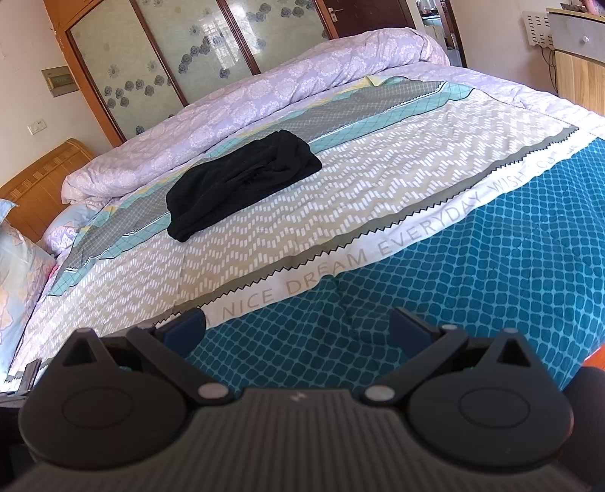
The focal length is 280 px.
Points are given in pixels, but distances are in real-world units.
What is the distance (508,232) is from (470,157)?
155mm

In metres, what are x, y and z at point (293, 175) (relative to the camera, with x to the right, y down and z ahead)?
(-0.002, -0.107, 0.435)

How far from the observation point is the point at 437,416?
1.62 inches

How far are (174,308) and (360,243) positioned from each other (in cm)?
23.4

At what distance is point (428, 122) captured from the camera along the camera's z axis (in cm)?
44.9

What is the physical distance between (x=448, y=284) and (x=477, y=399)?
0.184m

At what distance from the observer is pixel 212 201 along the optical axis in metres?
0.442

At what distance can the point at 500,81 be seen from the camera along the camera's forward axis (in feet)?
1.657

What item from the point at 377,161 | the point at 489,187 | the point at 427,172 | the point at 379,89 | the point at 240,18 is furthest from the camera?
the point at 240,18

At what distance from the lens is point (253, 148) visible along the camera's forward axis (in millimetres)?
482

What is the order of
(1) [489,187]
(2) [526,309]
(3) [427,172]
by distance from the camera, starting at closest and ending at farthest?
(2) [526,309], (1) [489,187], (3) [427,172]

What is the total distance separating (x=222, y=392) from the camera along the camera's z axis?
5.4 cm

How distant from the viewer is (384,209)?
0.313 meters

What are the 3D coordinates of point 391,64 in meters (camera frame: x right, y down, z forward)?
(0.366, -0.676, 0.870)

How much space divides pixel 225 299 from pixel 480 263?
10.15 inches

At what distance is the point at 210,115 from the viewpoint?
1.004 m

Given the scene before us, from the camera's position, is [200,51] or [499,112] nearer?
[499,112]

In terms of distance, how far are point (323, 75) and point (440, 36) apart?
2.351m

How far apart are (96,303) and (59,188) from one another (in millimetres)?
1277

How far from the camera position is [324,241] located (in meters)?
0.314

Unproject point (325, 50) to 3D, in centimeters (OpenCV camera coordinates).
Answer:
(14.8, -94.3, 114.4)

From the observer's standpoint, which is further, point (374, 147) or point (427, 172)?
point (374, 147)

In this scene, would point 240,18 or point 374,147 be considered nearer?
point 374,147
